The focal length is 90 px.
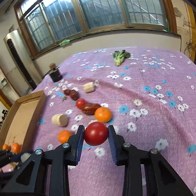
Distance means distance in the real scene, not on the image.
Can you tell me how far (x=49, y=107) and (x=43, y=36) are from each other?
2.047 metres

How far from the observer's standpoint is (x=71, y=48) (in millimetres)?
1321

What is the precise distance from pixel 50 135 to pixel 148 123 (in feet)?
0.783

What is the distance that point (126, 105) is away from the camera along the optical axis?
0.223 m

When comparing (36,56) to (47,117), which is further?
(36,56)

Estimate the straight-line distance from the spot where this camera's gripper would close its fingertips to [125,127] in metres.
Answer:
0.082

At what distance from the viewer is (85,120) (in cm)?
22.1

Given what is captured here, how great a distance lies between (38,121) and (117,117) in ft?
0.820

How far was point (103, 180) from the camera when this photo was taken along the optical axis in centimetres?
11.3

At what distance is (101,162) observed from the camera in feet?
0.460

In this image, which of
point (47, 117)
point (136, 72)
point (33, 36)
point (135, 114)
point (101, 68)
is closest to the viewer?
point (135, 114)

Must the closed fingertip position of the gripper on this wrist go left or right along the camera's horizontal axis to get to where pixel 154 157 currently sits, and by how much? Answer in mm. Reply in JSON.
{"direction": "right", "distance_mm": 50}

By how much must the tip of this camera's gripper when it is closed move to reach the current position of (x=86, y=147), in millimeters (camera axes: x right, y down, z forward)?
(-21, 56, 42)

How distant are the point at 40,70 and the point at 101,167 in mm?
2299

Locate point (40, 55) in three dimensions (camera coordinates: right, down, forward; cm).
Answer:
(-118.8, -90.7, 153.1)

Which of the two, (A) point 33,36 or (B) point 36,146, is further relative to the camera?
(A) point 33,36

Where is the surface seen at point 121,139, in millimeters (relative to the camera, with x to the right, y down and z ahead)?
(25, 42, 88)

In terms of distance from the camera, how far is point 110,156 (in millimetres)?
145

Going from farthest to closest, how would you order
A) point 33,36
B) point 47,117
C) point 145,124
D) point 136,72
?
1. point 33,36
2. point 136,72
3. point 47,117
4. point 145,124

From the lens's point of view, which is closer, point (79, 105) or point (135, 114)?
point (135, 114)

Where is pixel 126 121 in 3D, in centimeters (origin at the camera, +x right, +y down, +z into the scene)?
(6.1, 5.0, 19.1)

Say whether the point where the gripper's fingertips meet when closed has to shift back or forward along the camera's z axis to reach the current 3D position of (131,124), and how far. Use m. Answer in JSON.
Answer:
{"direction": "forward", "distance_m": 0.053}

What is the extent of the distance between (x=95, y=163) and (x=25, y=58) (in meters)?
2.098

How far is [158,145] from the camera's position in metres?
0.132

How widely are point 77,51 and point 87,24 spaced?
19.11 inches

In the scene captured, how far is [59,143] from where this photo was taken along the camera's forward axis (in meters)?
0.186

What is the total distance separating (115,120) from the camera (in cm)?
20.2
